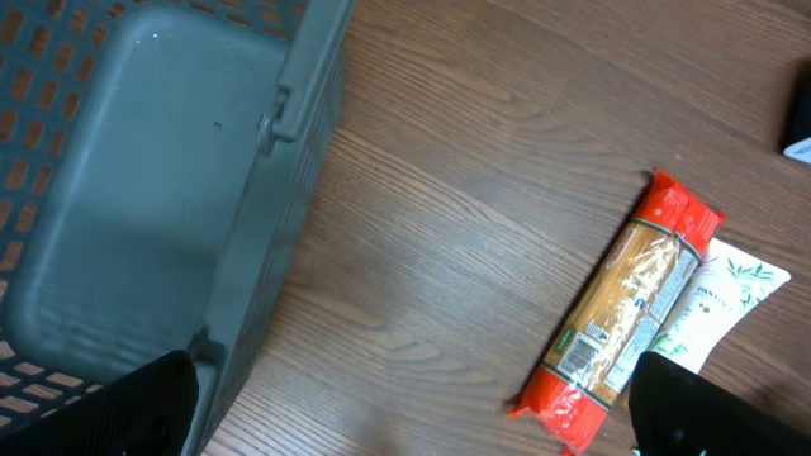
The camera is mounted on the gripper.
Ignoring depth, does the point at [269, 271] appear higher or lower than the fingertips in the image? Higher.
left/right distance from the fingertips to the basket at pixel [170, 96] Left 24.2 centimeters.
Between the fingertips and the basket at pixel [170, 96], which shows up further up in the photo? The basket at pixel [170, 96].
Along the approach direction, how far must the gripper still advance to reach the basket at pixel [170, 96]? 36.2 centimeters.
